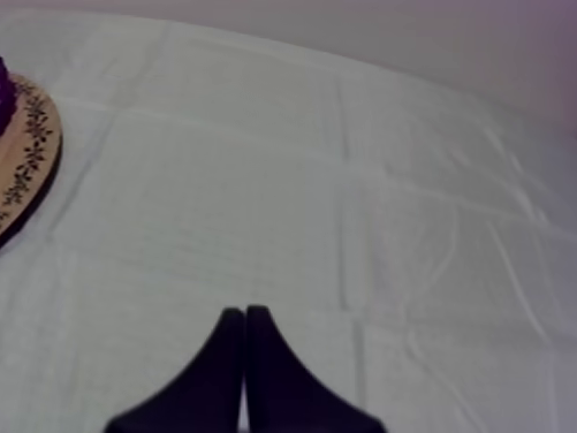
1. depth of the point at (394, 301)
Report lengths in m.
~0.346 m
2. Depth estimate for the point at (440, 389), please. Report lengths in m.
~0.303 m
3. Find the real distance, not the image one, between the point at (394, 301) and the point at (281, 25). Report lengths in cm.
~42.1 cm
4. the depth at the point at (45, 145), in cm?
~33.1 cm
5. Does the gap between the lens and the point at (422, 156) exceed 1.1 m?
no
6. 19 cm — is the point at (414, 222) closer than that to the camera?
no
